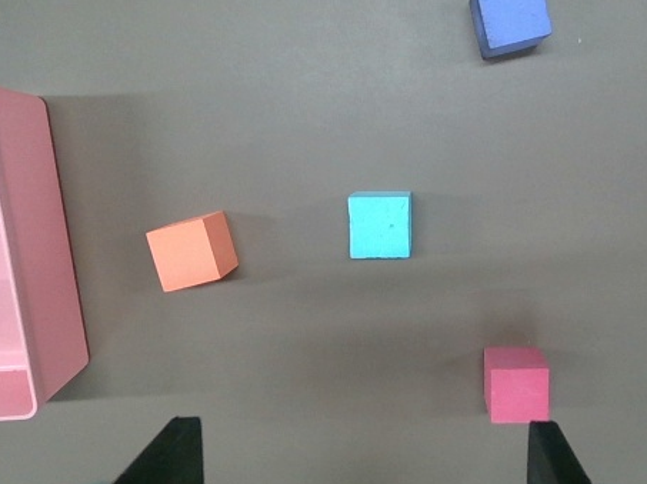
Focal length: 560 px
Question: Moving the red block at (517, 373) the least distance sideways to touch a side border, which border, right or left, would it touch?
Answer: right

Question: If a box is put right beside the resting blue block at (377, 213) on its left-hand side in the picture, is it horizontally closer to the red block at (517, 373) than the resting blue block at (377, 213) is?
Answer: no

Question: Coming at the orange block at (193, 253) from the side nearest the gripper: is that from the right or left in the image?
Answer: right

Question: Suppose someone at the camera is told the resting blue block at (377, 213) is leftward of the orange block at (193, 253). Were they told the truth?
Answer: no

